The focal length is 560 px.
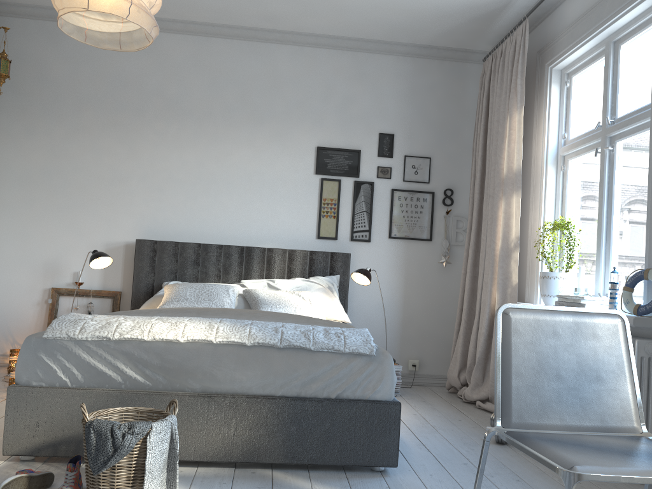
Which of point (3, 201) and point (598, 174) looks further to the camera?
point (3, 201)

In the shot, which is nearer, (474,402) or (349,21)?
(474,402)

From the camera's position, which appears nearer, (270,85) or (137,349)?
(137,349)

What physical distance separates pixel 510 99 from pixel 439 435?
2269 millimetres

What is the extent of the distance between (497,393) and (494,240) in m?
2.40

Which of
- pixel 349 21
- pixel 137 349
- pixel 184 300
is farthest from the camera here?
pixel 349 21

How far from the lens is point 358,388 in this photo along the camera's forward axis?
2.45 m

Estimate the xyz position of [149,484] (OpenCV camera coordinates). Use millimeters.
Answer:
(-596, 774, 1905)

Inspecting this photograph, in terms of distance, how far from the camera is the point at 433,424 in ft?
11.2

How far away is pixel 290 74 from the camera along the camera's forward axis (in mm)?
4681

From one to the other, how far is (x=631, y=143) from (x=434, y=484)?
213 cm

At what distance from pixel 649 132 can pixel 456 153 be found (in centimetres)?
194

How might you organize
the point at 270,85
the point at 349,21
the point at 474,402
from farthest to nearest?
the point at 270,85, the point at 349,21, the point at 474,402

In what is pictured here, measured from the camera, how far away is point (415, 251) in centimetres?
473

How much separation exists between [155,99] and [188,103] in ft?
0.89

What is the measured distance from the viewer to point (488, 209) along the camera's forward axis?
4114mm

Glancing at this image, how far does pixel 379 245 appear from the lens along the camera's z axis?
4.70 m

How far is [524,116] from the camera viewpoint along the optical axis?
420 centimetres

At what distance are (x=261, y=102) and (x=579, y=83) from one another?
2.40 meters

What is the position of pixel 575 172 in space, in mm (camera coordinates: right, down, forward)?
(1621, -532, 3661)

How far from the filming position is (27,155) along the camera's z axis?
14.6ft

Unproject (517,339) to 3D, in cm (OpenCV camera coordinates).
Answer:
(57, 25, 168)

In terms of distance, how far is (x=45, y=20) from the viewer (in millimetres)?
4504
